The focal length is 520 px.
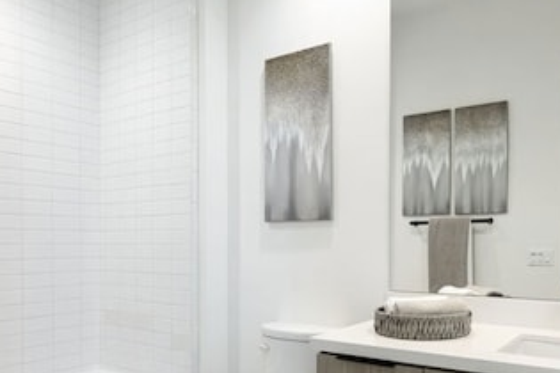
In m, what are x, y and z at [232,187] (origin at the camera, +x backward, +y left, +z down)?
(-2.71, 0.23, 0.01)

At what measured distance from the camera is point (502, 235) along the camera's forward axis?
5.97ft

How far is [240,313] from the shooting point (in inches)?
103

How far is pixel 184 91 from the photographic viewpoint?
2763mm

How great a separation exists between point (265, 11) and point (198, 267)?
1288 mm

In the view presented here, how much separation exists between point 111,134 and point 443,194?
1.99m

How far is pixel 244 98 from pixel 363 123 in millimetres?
750

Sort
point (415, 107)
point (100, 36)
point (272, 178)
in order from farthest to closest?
1. point (100, 36)
2. point (272, 178)
3. point (415, 107)

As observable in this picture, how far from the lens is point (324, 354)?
158 centimetres

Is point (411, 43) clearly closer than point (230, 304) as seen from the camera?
Yes

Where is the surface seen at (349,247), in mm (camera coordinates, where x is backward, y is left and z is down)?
(-2223, -307, 269)

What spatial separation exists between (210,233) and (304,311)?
63 cm

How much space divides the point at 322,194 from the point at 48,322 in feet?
5.56

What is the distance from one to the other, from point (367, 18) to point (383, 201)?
2.55ft

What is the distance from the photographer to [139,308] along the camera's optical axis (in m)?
2.86

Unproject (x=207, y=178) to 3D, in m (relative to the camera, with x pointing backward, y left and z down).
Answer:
(-2.65, 0.34, -0.03)

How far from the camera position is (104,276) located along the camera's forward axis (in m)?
3.07

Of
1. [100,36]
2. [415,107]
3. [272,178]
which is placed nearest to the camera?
[415,107]

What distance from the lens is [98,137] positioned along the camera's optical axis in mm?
3237

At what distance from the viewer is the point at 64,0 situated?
10.4 ft

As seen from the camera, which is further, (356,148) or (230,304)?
(230,304)

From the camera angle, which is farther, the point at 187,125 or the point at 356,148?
the point at 187,125

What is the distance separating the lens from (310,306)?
7.61 feet
